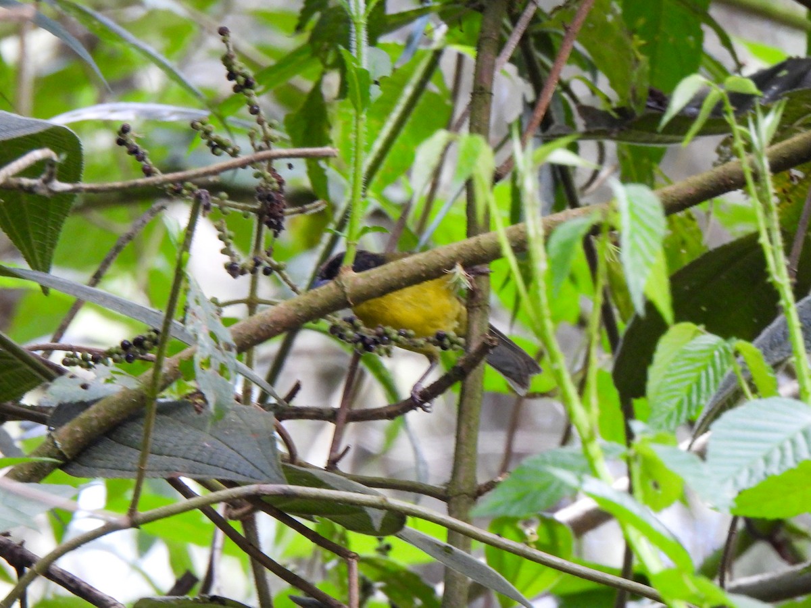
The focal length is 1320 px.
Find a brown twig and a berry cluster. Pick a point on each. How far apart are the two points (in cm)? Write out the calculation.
Brown twig: pixel (399, 405), depth ≈ 81.5 cm
Berry cluster: pixel (389, 338), depth ≈ 80.7 cm
Offset in the image plane ≈ 4.2 cm
Depth offset = 81.5 − 80.7 = 0.8 cm
Total distance = √(offset in the image plane² + depth offset²) = √(4.2² + 0.8²) = 4.3 cm
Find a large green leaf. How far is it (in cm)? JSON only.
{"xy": [188, 446], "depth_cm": 72.7}
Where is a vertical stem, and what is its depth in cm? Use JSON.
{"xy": [161, 346], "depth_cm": 63.5}
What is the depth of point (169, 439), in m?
0.731
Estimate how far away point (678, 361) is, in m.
0.614
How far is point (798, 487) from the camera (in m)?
0.585
